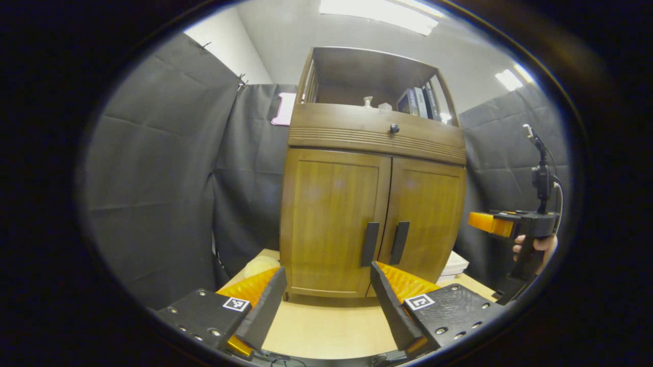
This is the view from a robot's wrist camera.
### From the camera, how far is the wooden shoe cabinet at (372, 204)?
453 millimetres

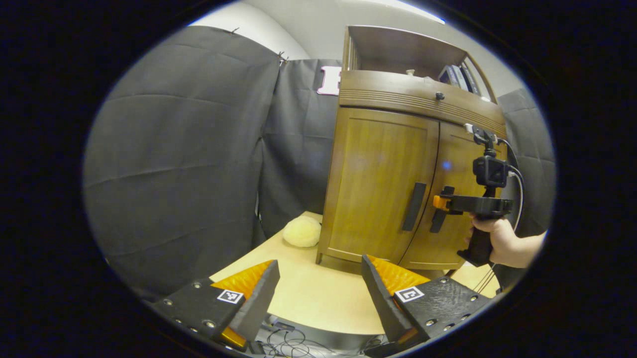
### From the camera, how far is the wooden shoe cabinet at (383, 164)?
410 millimetres

